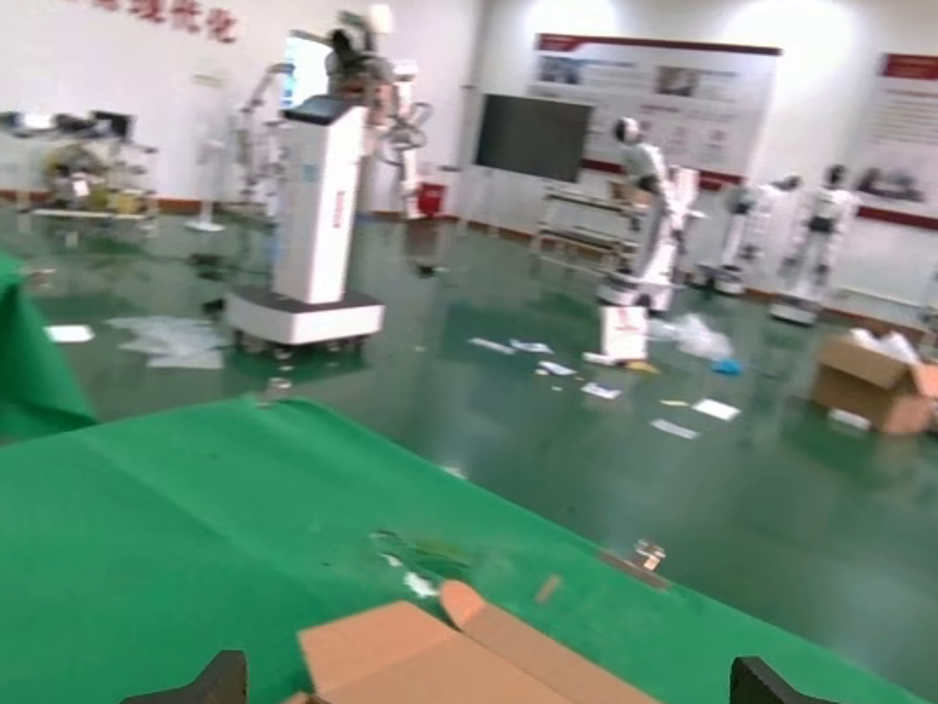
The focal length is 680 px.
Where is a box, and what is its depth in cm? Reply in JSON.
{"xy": [866, 384], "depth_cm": 350.8}
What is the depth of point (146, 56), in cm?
520.8
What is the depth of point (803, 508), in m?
2.62
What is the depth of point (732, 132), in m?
5.94
